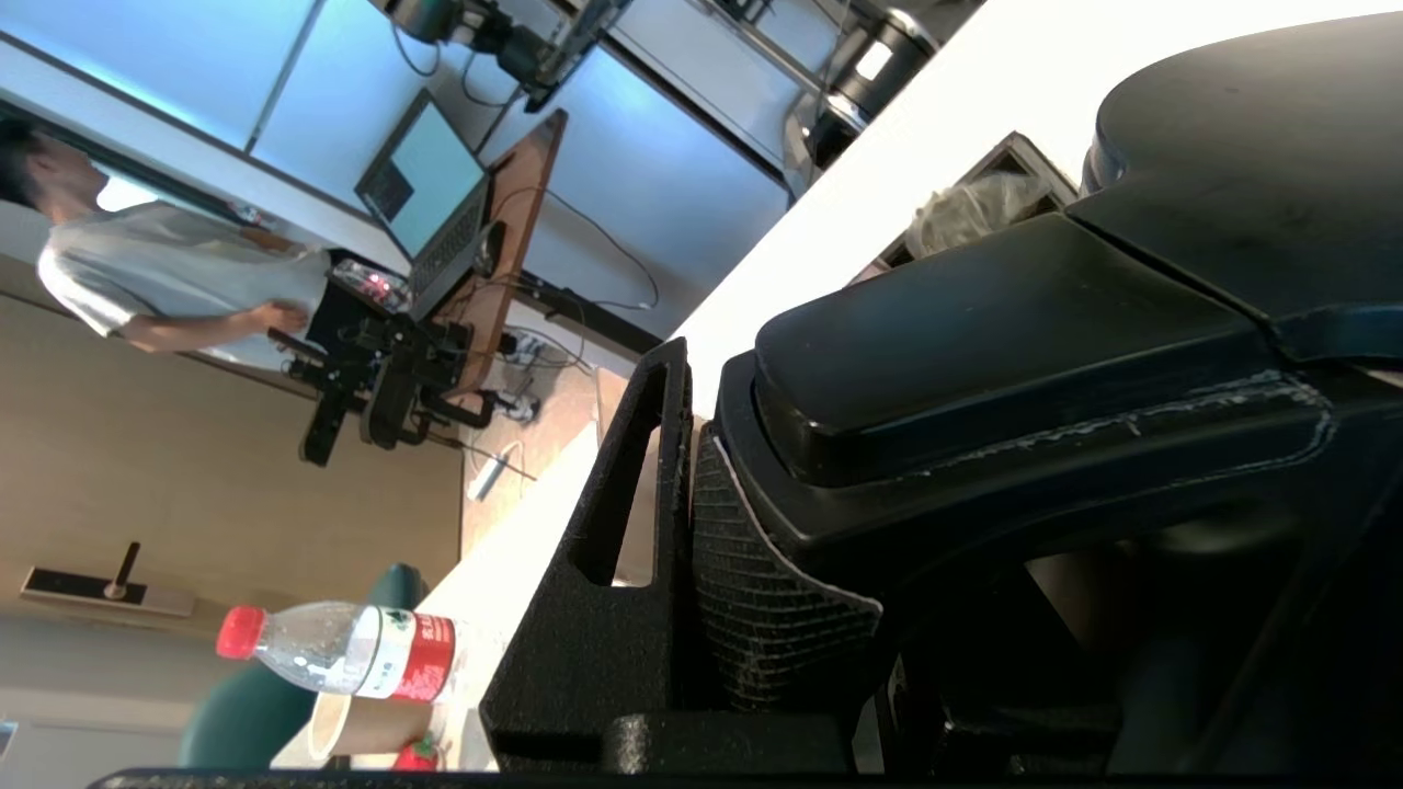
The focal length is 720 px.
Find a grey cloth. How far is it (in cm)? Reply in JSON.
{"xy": [158, 261], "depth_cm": 151.8}
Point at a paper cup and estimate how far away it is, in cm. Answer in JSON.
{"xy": [357, 724], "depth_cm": 58.2}
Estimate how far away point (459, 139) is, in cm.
136.7
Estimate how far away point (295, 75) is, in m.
1.363
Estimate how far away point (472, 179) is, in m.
1.373
